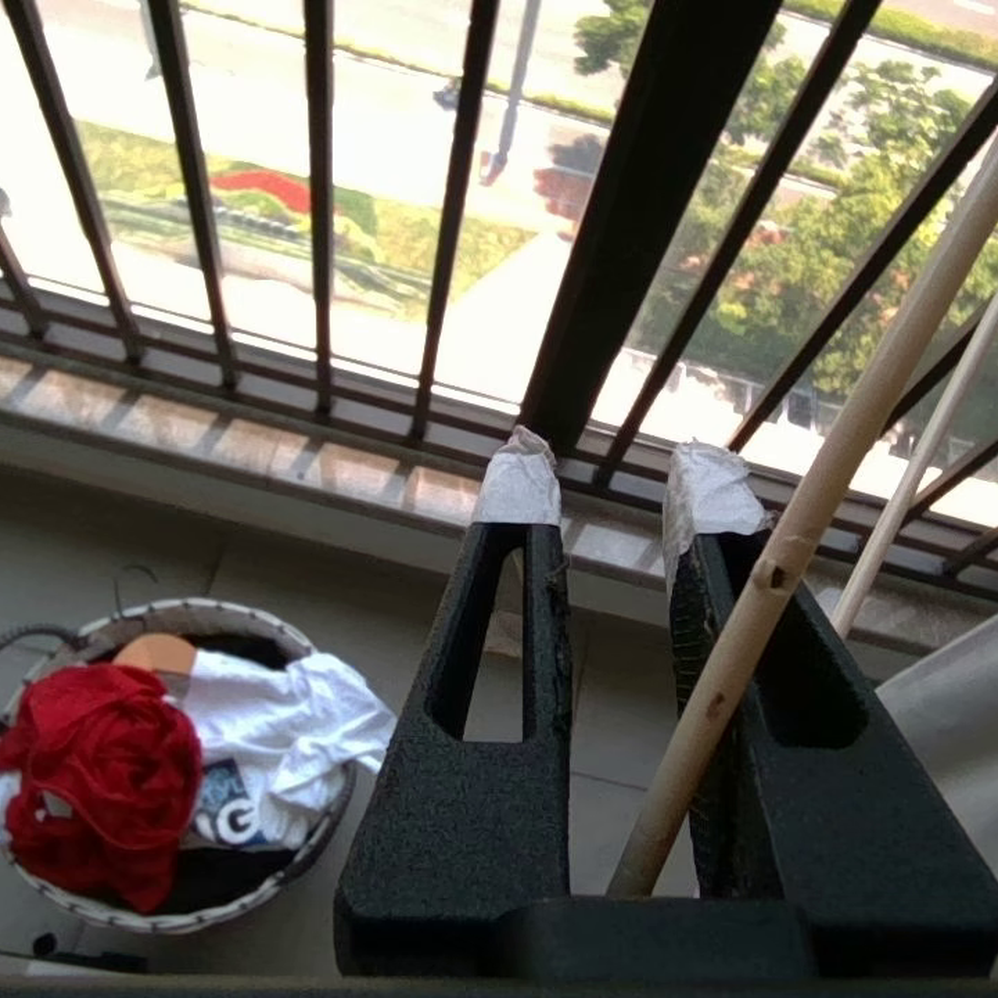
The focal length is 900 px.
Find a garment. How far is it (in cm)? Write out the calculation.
Position in the image: (294, 718)
Edge pixels: (233, 762), (350, 667)
Size in the image = sqrt((350 - 233)**2 + (762 - 667)**2) = 151 px
Real size ~ 15.8 cm
Distance = focal length * real size / size in the image = 900 * 15.8 / 151 = 94.2 cm
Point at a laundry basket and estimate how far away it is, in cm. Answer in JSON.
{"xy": [228, 878], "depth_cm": 94.7}
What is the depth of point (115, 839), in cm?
86.5
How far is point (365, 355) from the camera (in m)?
1.164
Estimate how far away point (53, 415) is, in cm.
118.0
